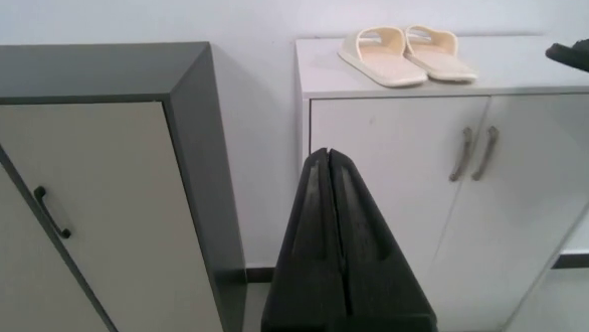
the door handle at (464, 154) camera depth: 53.8 cm
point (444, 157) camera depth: 54.7 cm
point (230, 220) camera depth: 90.6 cm
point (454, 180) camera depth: 57.3 cm
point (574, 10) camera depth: 74.3 cm
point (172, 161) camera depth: 52.3 cm
